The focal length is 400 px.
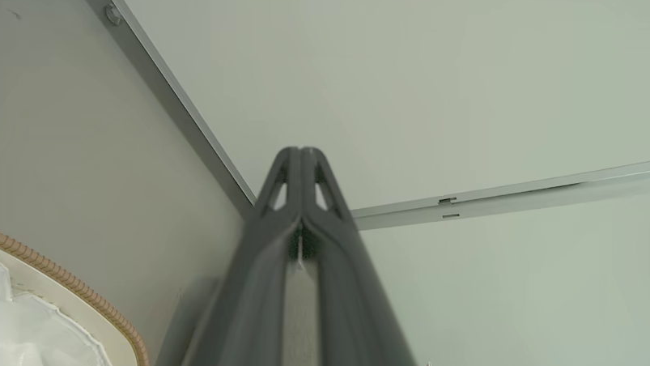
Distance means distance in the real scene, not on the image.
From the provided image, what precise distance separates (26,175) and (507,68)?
768mm

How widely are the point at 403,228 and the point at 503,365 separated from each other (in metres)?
0.78

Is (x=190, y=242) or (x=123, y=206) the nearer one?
(x=123, y=206)

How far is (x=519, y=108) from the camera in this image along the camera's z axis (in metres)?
0.73

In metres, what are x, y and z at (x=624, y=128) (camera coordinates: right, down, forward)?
(0.541, -0.099, 0.738)

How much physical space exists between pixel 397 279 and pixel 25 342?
0.88 m

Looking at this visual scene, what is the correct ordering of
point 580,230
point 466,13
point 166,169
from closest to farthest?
point 466,13
point 166,169
point 580,230

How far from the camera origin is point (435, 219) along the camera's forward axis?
0.94 metres

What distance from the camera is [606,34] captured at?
62.5 centimetres

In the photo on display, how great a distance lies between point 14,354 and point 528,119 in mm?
851

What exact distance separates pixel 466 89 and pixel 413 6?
0.605 ft

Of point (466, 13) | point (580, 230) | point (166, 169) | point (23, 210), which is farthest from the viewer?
point (580, 230)

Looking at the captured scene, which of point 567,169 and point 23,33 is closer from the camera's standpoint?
point 23,33

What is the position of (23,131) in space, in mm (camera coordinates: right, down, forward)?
(-430, -73, 513)

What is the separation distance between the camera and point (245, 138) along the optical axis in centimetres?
81.9

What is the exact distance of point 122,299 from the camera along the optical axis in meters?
0.62

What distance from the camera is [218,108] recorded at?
2.533ft

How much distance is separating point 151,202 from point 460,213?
666 millimetres

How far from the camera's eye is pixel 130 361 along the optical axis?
46.3cm

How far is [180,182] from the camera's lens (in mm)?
833

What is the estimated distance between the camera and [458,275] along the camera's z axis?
1074 millimetres

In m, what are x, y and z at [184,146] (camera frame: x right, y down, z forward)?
(-0.318, -0.082, 0.869)

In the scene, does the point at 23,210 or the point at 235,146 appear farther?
the point at 235,146
